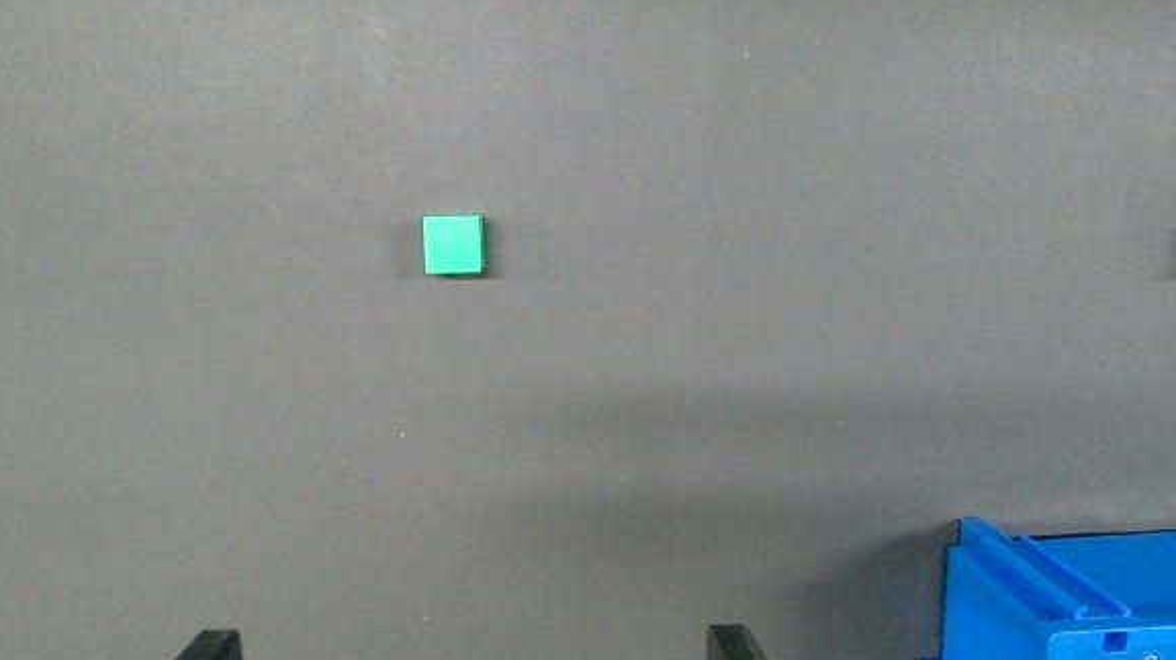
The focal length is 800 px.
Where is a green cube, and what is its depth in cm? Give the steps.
Position in the image: (450, 238)
Edge pixels: (424, 245), (483, 245)
Size in pixels = 483 - 424 = 59 px
Real size ≈ 3.8 cm
Distance from the camera = focal length · real size / size in pixels = 800 · 3.8 / 59 = 51.5 cm
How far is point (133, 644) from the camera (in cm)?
60.0
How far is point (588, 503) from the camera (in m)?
0.570
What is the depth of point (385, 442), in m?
0.561
